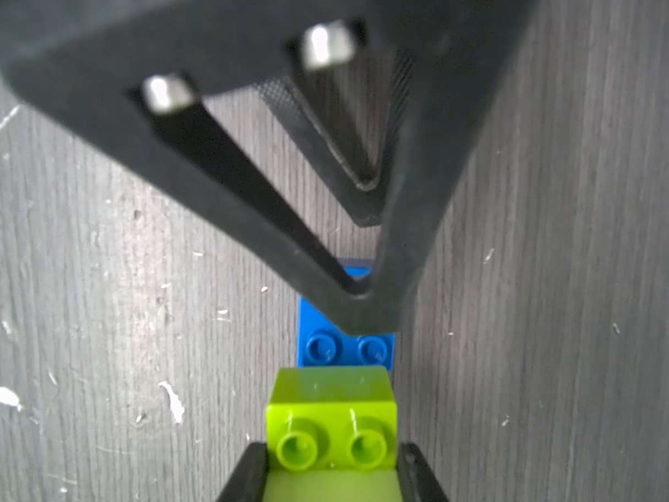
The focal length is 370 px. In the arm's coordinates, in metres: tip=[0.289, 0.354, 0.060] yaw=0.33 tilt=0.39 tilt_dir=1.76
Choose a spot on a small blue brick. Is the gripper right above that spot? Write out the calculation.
Small blue brick: at (326, 347)
Where the gripper would land: (346, 461)
Offset right in the picture ~ -0.005 m
Offset up in the picture ~ 0.020 m
Picture right, in the arm's axes = (cos(yaw), sin(yaw)) = (cos(0.33), sin(0.33)) = (0.946, 0.324)
Picture up, in the arm's axes = (-sin(yaw), cos(yaw)) = (-0.324, 0.946)
Move = offset right * picture right + offset up * picture up = -0.005 * (0.946, 0.324) + 0.020 * (-0.324, 0.946) = (-0.011, 0.017) m
Goal = tip + move = (0.289, 0.354) + (-0.011, 0.017) = (0.278, 0.371) m
Distance to move = sqrt((-0.011)**2 + 0.017**2) = 0.02025 m
Lined up (within 0.02 m)? 0.02025 >= 0.02, so no
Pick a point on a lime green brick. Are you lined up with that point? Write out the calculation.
Lime green brick: at (333, 409)
Where the gripper would land: (346, 461)
Offset right in the picture ~ -0.003 m
Offset up in the picture ~ 0.016 m
Picture right, in the arm's axes = (cos(yaw), sin(yaw)) = (cos(0.33), sin(0.33)) = (0.946, 0.324)
Picture up, in the arm's axes = (-sin(yaw), cos(yaw)) = (-0.324, 0.946)
Move = offset right * picture right + offset up * picture up = -0.003 * (0.946, 0.324) + 0.016 * (-0.324, 0.946) = (-0.008, 0.014) m
Goal = tip + move = (0.289, 0.354) + (-0.008, 0.014) = (0.281, 0.368) m
Distance to move = sqrt((-0.008)**2 + 0.014**2) = 0.016 m
Lined up (within 0.02 m)? 0.016 < 0.02, so yes
